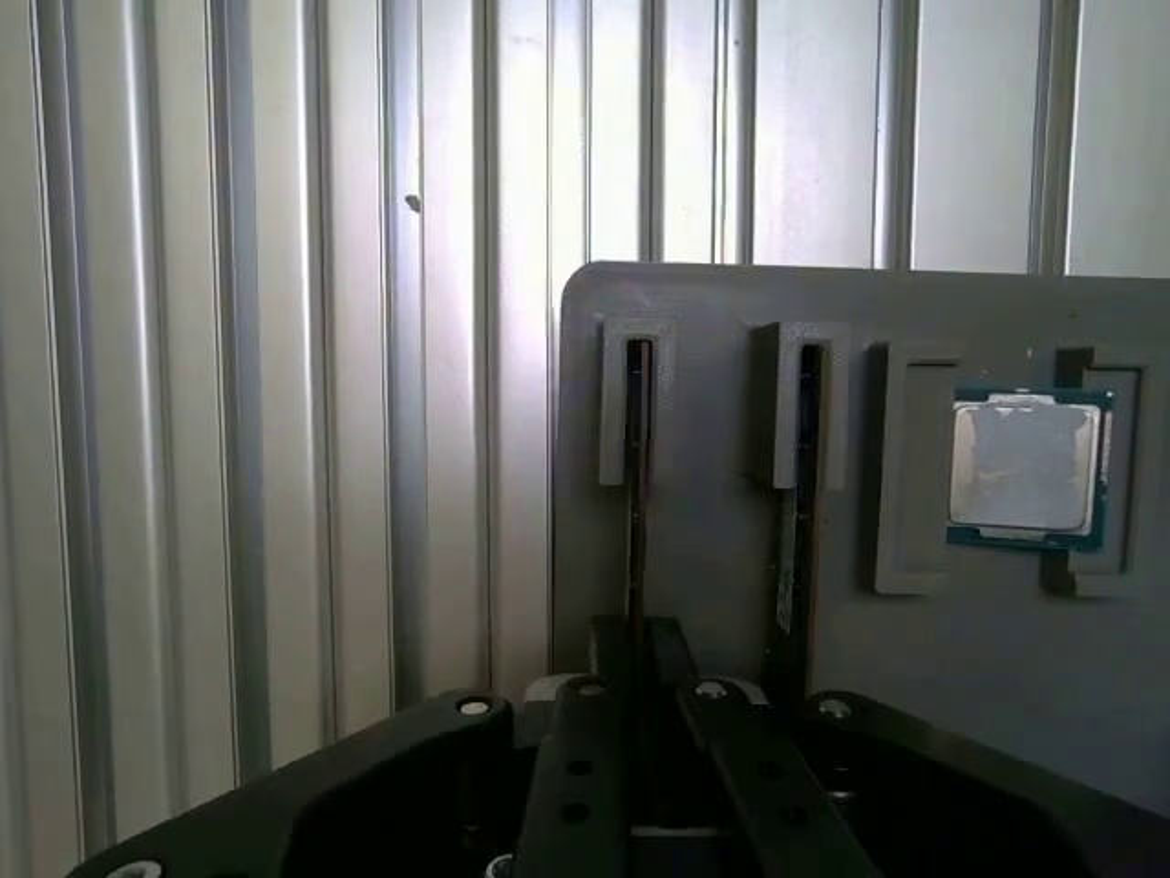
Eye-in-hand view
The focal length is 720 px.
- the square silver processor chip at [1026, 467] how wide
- 3.1cm
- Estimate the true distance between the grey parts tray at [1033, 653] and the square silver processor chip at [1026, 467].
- 4.8cm
